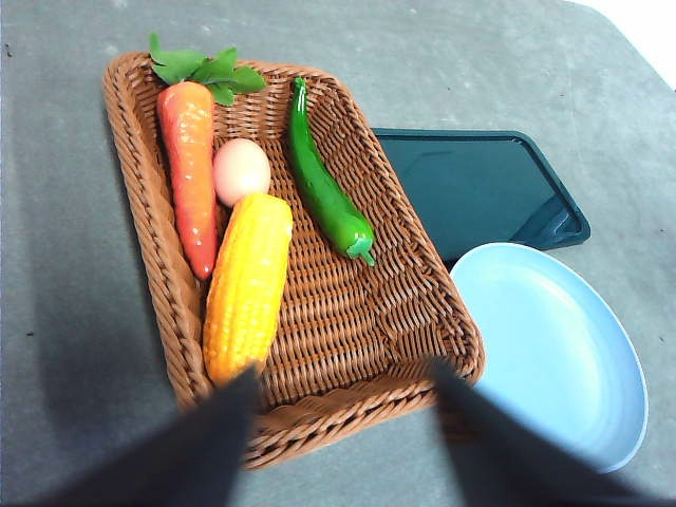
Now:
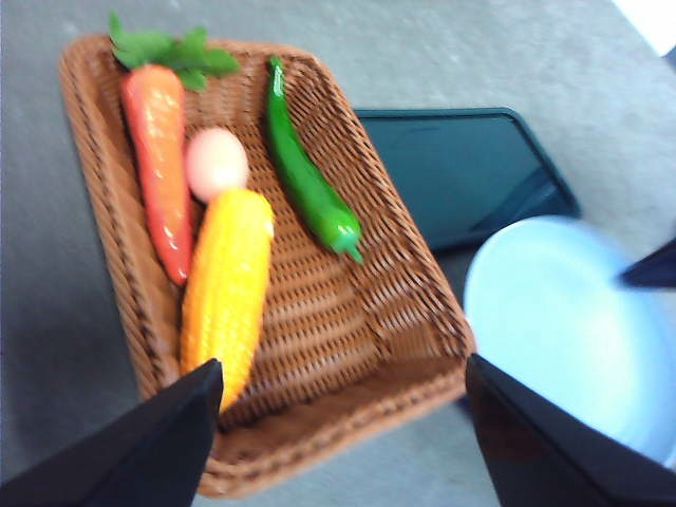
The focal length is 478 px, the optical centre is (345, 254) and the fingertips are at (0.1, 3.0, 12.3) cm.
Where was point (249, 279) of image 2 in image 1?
[269, 273]
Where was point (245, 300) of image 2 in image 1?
[265, 292]
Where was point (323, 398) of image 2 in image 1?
[335, 391]
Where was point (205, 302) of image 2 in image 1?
[227, 293]
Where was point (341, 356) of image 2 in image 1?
[352, 354]
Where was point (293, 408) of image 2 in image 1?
[306, 398]
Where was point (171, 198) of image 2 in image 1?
[199, 199]
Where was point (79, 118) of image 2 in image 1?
[119, 124]
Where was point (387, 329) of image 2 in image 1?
[396, 330]
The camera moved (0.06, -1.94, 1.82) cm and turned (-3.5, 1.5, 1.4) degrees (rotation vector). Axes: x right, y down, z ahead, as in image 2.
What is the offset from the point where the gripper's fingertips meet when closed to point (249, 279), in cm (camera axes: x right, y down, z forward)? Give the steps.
In image 1: (269, 273)
Lens distortion: small
Corrected for the turn = (269, 273) rotated by (3.5, -1.5, -1.4) degrees = (256, 246)
Disparity in y = 246 - 279 = -33 px
Pixels from centre = 246 - 254 = -8 px
Depth = (focal length × move down - pixels from centre × move ahead) / disparity = (478 × (-1.94) - (-8) × 1.82) / (-33) = (-927.32 - (-14.56)) / (-33) = -912.76 / (-33) = 27.7 cm
Right of the camera = (x - centre x) × depth / focal length = (249 - 345) × 27.7 / 478 = -5.6 cm
Down from the camera = (y - centre y) × depth / focal length = (279 - 254) × 27.7 / 478 = 1.4 cm
Offset = (right, down, depth) - fingertips = (-5.6, 1.4, 27.7) - (0.1, 3.0, 12.3) = (-5.7, -1.6, 15.4) cm
Between the fingers? no
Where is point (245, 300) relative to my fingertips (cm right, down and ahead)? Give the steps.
In image 1: (265, 292)
Lens distortion: small
Corrected for the turn = (265, 292) rotated by (3.5, -1.5, -1.4) degrees = (253, 265)
Disparity in y = 265 - 300 = -35 px
Pixels from centre = 265 - 254 = 11 px
Depth = (focal length × move down - pixels from centre × move ahead) / disparity = (478 × (-1.94) - 11 × 1.82) / (-35) = (-927.32 - 20.02) / (-35) = -947.34 / (-35) = 27.1 cm
Right of the camera = (x - centre x) × depth / focal length = (245 - 345) × 27.1 / 478 = -5.7 cm
Down from the camera = (y - centre y) × depth / focal length = (300 - 254) × 27.1 / 478 = 2.6 cm
Offset = (right, down, depth) - fingertips = (-5.7, 2.6, 27.1) - (0.1, 3.0, 12.3) = (-5.8, -0.4, 14.8) cm
Between the fingers? no
